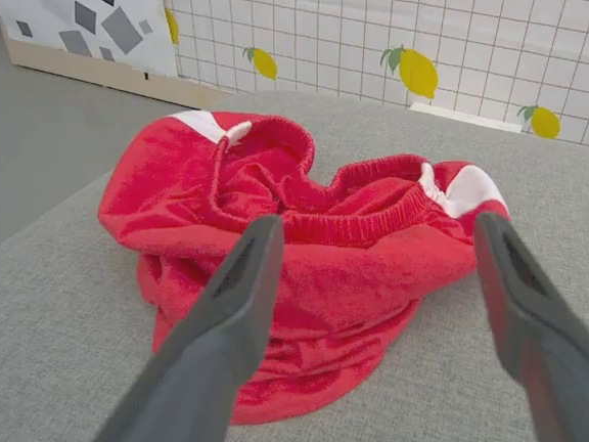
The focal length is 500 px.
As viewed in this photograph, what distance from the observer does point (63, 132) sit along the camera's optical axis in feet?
3.876

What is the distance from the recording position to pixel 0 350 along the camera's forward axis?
0.264m

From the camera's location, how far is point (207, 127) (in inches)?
12.82

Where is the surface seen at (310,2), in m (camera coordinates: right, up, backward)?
(0.029, 0.420, -0.939)

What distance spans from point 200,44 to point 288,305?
1.009 meters

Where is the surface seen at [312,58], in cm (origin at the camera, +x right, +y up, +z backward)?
(3.6, 33.3, -100.9)

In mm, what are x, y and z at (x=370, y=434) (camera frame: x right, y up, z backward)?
(32, -89, -210)

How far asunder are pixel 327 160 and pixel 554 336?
0.315 m

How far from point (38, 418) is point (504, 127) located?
0.866 metres

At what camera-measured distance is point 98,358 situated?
252mm

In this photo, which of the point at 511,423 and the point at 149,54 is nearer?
the point at 511,423

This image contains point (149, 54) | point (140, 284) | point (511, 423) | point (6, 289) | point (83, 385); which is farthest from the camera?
point (149, 54)

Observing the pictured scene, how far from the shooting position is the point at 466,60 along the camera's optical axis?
2.849 ft

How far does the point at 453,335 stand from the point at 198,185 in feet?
0.527

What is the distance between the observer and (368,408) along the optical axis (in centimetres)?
21.8

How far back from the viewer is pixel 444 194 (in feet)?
0.925

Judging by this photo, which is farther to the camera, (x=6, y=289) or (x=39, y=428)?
(x=6, y=289)

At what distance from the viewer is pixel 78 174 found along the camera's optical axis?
1045mm

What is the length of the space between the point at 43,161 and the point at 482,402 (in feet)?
3.538

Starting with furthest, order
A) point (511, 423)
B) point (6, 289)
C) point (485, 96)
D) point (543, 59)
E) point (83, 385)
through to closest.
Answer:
point (485, 96) → point (543, 59) → point (6, 289) → point (83, 385) → point (511, 423)

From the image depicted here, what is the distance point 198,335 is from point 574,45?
897 millimetres

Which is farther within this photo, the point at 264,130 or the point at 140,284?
the point at 264,130

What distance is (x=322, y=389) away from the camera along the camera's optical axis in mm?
221
